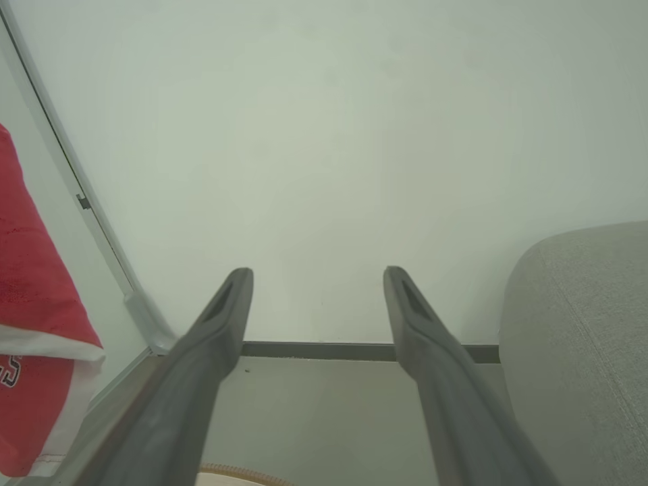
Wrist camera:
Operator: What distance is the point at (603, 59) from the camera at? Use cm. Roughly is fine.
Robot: Somewhere near 43 cm.
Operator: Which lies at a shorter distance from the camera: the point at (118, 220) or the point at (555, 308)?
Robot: Going with the point at (555, 308).
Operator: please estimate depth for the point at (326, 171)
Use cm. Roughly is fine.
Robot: 62 cm or so.
